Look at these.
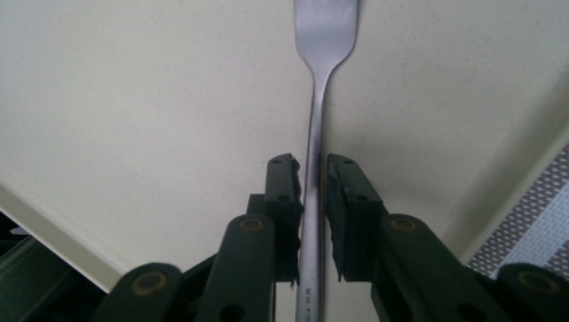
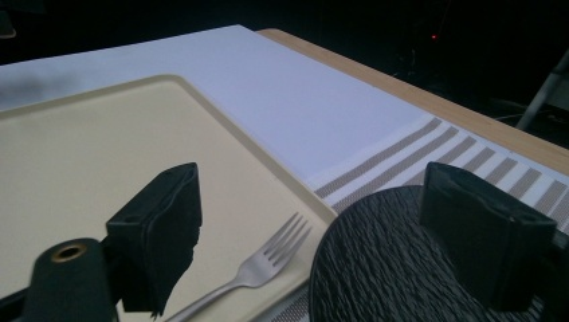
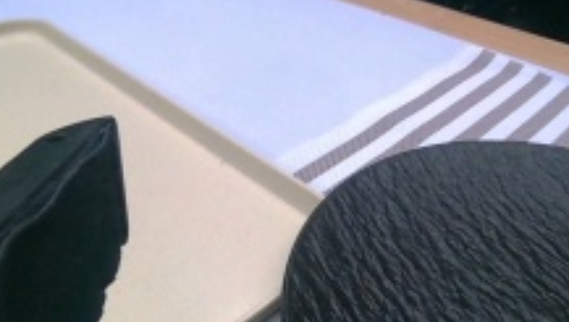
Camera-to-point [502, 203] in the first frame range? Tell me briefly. It's roughly 105 millimetres from the lens.
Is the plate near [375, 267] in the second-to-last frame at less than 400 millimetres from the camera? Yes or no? yes
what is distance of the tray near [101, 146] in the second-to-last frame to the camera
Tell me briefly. Roughly 315 millimetres.
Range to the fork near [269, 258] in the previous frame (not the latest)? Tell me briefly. Around 219 millimetres.
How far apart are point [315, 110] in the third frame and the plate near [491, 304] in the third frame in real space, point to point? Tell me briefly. approx 181 millimetres
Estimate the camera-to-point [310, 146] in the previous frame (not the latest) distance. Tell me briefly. Approximately 332 millimetres.
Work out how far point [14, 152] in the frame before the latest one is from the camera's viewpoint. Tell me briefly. 302 millimetres, roughly.
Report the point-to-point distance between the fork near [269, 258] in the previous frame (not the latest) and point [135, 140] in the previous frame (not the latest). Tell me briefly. approx 212 millimetres
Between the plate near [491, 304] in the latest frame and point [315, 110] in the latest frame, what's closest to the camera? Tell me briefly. It's the plate near [491, 304] in the latest frame.
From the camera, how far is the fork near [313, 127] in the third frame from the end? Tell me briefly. Close to 117 millimetres.
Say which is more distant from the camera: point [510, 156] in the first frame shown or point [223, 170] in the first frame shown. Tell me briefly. The farther one is point [223, 170] in the first frame shown.
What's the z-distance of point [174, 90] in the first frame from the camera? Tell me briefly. Maybe 143 millimetres.
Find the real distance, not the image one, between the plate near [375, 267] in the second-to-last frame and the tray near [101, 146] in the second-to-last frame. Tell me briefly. About 299 millimetres, straight-line.
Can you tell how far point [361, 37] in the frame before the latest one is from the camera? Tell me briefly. That's 1655 millimetres.
